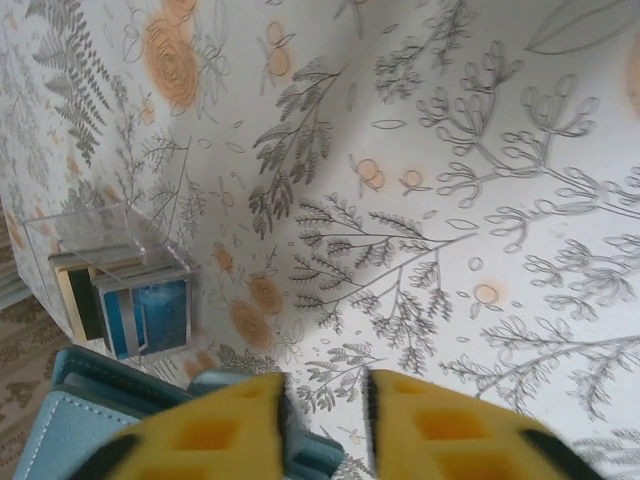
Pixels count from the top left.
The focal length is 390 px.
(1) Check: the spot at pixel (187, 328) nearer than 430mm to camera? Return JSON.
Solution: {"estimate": true}
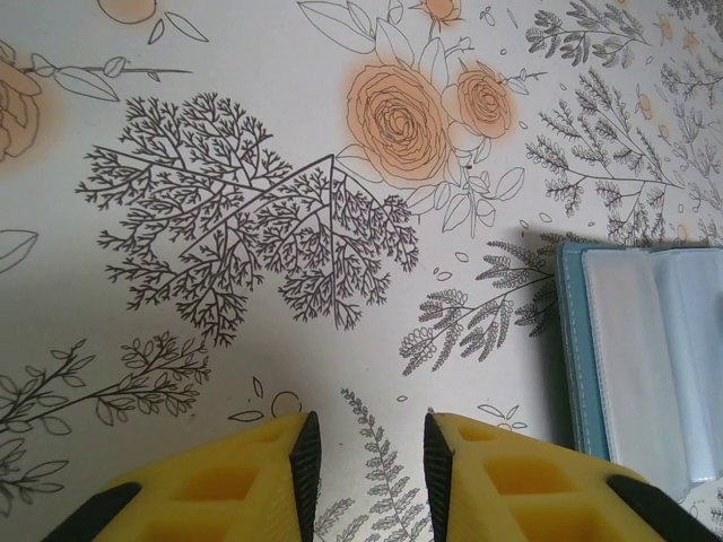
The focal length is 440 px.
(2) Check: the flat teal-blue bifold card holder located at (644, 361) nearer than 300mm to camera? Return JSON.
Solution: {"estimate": true}
